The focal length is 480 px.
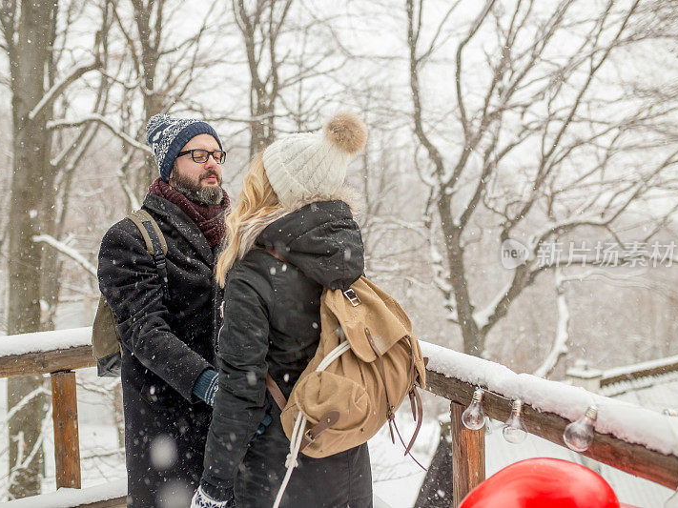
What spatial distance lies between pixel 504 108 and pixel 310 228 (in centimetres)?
807

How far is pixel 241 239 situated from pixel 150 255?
585mm

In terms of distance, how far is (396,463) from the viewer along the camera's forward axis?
11.7 m

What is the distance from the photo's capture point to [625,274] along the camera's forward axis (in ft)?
31.0

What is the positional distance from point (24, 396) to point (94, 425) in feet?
32.6

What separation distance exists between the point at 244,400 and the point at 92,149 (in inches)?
515

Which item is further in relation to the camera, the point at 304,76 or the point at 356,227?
the point at 304,76

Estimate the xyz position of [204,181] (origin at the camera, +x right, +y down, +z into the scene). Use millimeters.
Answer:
(-566, -305, 1998)

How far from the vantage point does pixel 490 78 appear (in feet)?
28.4

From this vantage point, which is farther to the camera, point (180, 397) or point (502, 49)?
point (502, 49)

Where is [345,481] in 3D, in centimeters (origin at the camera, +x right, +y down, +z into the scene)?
(2, 65, 137)

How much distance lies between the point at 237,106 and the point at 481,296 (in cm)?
1355

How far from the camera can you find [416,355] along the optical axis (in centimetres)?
136

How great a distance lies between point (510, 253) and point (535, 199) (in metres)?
1.19

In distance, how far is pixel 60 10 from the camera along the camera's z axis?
762cm

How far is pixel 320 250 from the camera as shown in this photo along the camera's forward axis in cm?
128

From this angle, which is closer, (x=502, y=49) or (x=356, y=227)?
(x=356, y=227)

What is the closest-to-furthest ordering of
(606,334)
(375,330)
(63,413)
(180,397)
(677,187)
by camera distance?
1. (375,330)
2. (180,397)
3. (63,413)
4. (677,187)
5. (606,334)

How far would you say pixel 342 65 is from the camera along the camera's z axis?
927 cm

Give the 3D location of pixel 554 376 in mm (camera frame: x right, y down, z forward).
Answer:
(6842, 3907, 15285)

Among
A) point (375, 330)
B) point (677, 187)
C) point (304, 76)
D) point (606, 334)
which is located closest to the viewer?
point (375, 330)

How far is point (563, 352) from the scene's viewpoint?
30.9 ft

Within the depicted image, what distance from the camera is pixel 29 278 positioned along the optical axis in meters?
6.35
